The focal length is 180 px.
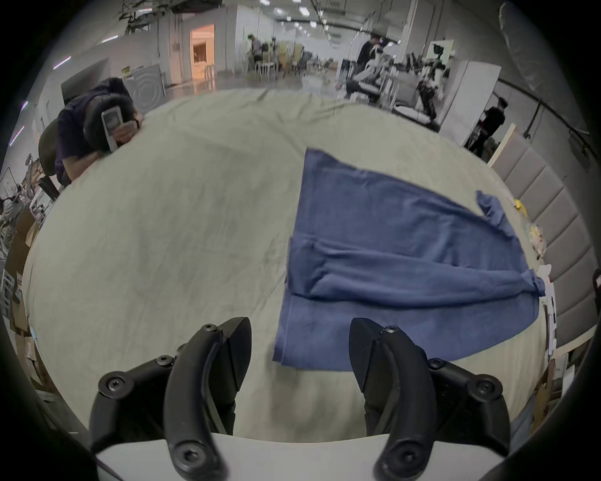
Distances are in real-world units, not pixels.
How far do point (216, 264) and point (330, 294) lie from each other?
11.0cm

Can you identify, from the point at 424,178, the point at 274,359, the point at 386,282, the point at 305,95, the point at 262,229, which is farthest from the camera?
the point at 305,95

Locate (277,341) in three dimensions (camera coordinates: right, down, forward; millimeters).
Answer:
(-18, 80, 128)

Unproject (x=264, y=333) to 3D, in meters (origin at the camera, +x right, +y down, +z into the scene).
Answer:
(-0.029, 0.075, 0.131)

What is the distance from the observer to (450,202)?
0.855ft

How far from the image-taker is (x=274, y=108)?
419 mm

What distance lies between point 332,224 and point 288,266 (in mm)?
72

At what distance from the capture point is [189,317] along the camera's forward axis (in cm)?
12.8

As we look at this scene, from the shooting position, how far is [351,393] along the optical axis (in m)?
0.109

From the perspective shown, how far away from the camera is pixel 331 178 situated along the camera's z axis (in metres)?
0.242

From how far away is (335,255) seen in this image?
6.82 inches

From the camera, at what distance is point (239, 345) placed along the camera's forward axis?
91 mm

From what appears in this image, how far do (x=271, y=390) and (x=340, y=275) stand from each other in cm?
11.8

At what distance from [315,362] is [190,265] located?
14.4 cm

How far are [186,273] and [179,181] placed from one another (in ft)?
0.509

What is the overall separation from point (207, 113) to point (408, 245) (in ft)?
1.933

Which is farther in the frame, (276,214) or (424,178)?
(424,178)

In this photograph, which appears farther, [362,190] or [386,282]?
[362,190]

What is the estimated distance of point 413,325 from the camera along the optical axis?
5.61 inches

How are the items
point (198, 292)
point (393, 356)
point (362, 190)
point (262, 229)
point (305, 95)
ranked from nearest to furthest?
point (393, 356) < point (198, 292) < point (262, 229) < point (362, 190) < point (305, 95)

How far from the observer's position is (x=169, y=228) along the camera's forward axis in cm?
17.4

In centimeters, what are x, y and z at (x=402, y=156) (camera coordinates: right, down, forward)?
(23.5, -19.7, 34.1)
